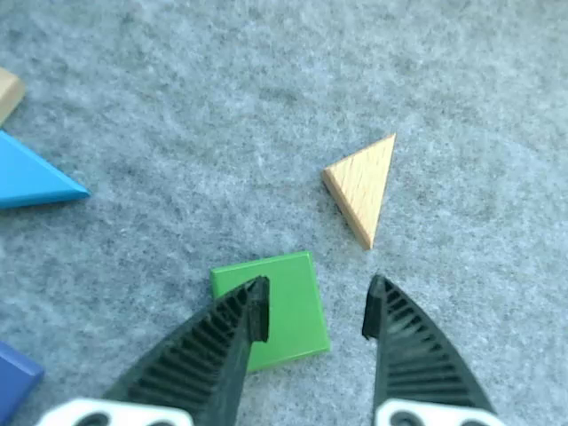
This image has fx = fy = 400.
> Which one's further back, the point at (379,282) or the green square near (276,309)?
the green square near (276,309)
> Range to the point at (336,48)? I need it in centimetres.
17.2 cm
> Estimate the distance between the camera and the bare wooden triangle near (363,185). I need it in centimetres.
15.0 cm
